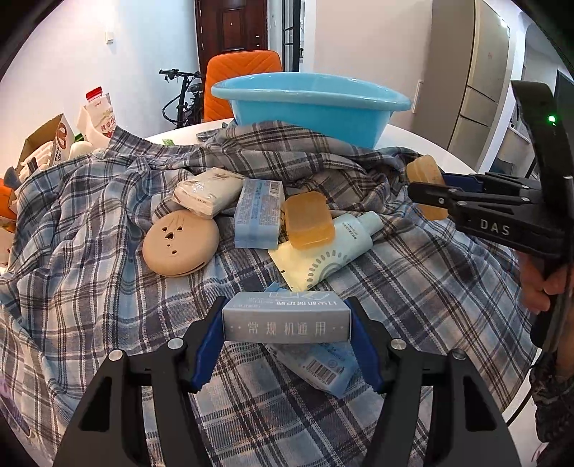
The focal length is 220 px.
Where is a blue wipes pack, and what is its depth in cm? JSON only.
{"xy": [316, 363], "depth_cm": 12.5}
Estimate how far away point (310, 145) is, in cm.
22.4
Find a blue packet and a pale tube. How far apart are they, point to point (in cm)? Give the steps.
Blue packet: at (259, 212), depth ≈ 20.6 cm
Pale tube: at (325, 251), depth ≈ 19.1 cm
Difference in the image plane ≈ 7.0 cm
Depth difference = 20.6 - 19.1 = 1.5 cm
Distance = √(difference in the image plane² + depth difference²) = √(7.0² + 1.5²) = 7.2 cm
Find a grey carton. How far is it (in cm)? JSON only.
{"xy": [287, 320], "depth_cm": 10.0}
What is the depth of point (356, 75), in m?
1.221
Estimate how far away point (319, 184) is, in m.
0.246
